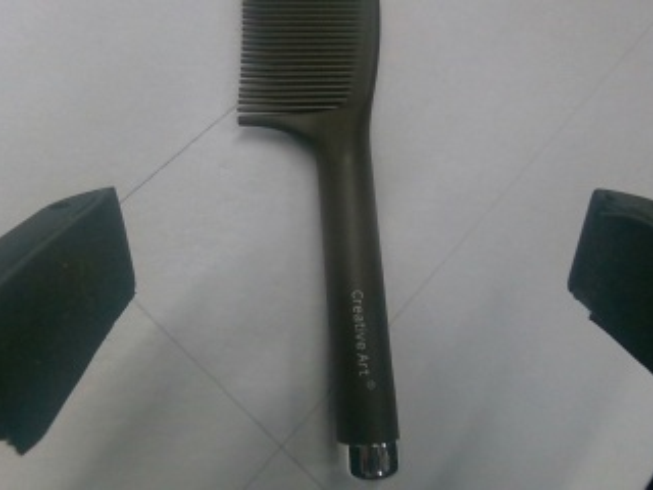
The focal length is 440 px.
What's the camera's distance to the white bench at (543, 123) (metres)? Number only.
0.177
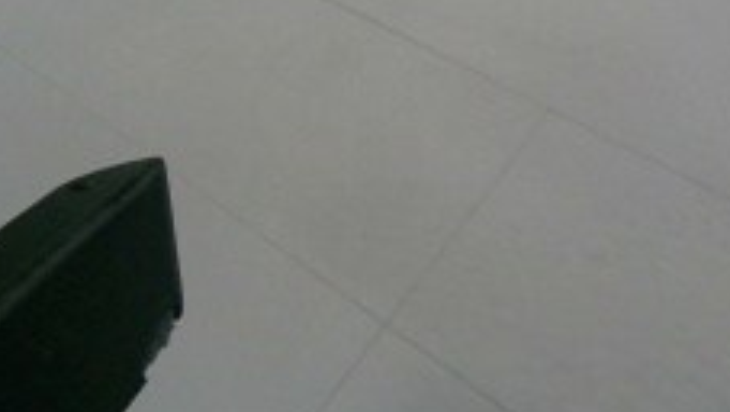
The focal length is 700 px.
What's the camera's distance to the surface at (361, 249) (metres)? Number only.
0.229
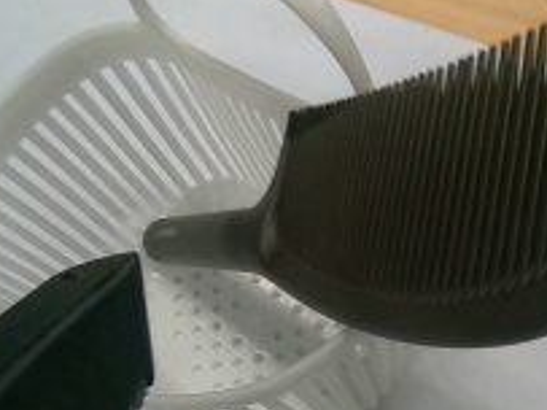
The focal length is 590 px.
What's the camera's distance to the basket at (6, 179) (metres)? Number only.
0.211
